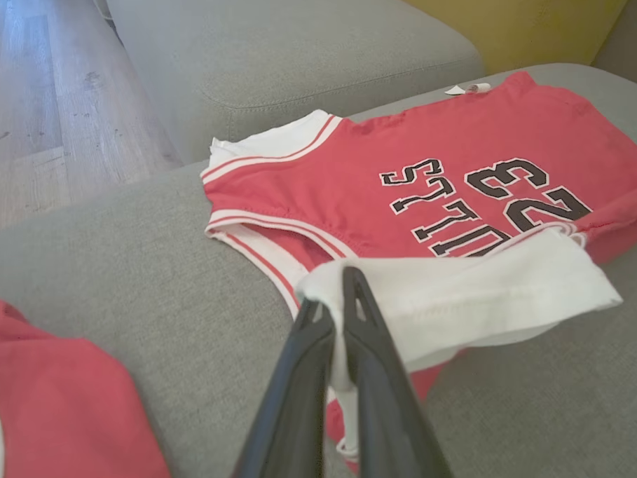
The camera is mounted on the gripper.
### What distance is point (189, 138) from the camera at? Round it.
Roughly 54 cm from the viewpoint.

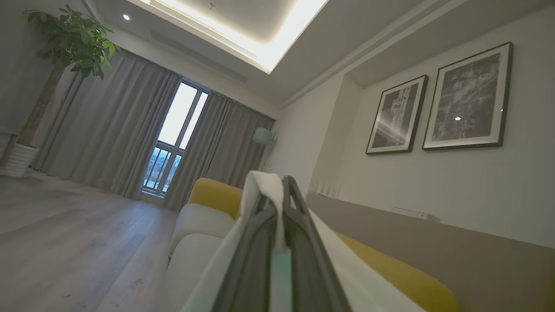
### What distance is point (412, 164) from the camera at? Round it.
Roughly 143 cm from the viewpoint.

